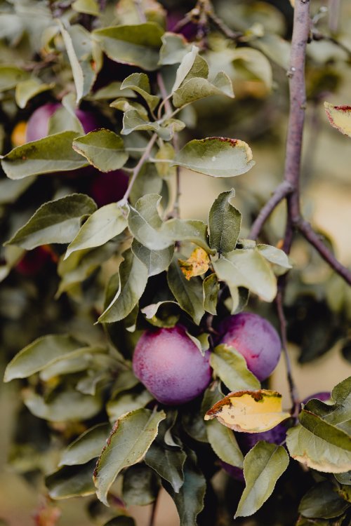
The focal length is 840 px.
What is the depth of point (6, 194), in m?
0.776
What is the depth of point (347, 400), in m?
0.604
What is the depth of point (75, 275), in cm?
73.6
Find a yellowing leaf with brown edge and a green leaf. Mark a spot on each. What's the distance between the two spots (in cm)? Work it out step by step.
Yellowing leaf with brown edge: pixel (249, 410), depth: about 60.0 cm
Green leaf: pixel (126, 447), depth: about 61.3 cm
Offset in the image plane: about 9.4 cm
Depth offset = 61.3 - 60.0 = 1.3 cm
Distance = sqrt(offset in the image plane^2 + depth offset^2) = sqrt(9.4^2 + 1.3^2) = 9.5 cm
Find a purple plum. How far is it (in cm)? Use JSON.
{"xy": [171, 365], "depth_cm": 63.0}
